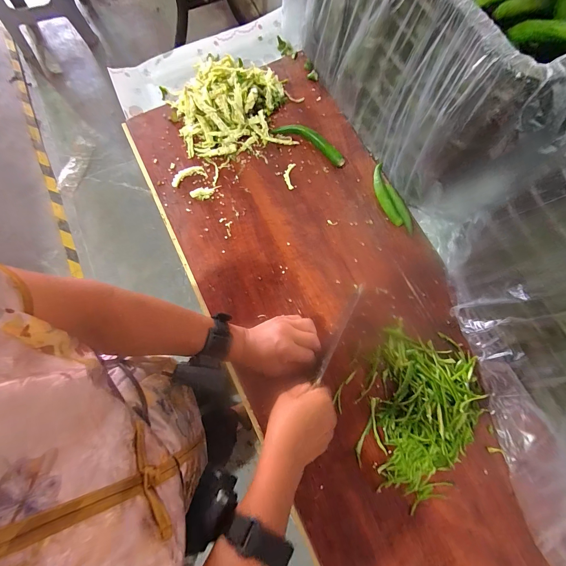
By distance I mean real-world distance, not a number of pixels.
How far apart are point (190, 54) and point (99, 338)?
1.872 ft

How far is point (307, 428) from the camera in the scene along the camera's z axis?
0.33m

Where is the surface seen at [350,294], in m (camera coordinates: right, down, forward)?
(0.114, 0.020, 0.484)

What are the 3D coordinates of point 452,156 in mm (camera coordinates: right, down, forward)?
(229, -171, 387)

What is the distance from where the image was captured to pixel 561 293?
33.6 cm

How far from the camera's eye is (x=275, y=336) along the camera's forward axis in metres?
0.41

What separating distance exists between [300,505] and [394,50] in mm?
634

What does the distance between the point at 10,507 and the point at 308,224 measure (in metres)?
0.46

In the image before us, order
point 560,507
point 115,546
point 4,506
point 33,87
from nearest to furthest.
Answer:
point 4,506
point 115,546
point 560,507
point 33,87

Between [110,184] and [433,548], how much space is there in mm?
1563

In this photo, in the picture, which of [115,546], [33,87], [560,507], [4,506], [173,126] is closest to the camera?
[4,506]

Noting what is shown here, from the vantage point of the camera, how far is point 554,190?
28.6 cm

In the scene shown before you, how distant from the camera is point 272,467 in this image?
11.72 inches

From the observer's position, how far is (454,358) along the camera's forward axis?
1.466ft

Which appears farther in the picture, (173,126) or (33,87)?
(33,87)

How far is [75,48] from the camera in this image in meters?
1.41

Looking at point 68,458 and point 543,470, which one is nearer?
point 68,458

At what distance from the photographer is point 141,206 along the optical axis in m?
1.27

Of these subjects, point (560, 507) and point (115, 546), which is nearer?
point (115, 546)

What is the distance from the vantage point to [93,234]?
4.121ft

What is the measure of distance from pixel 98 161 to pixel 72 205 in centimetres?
23.6

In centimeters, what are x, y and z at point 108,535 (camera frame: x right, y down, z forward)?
(-10.9, 15.7, 17.9)

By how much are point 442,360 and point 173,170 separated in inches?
22.12
